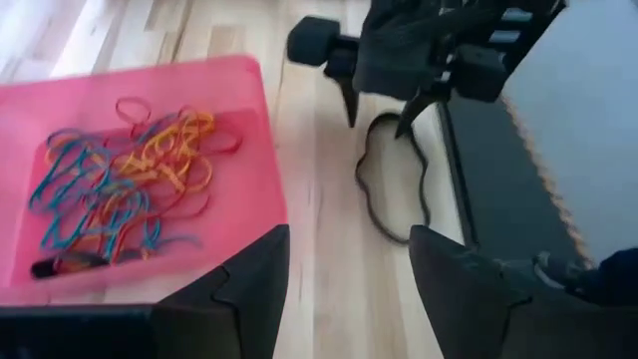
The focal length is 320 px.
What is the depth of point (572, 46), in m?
1.259
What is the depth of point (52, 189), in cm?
31.0
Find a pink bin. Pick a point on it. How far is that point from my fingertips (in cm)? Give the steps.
Where the fingertips would meet: pixel (351, 239), depth: about 11.0 cm
Pink bin: pixel (215, 85), depth: about 33.3 cm
Ahead = object depth - fingertip depth = 33.3 - 11.0 = 22.3 cm
Right of the fingertips: about -12.0 cm
Down from the fingertips: about -12.0 cm
Straight-line distance = sqrt(ahead^2 + right^2 + down^2) = sqrt(22.3^2 + (-12.0)^2 + (-12.0)^2) = 28.0 cm
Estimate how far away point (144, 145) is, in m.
0.331
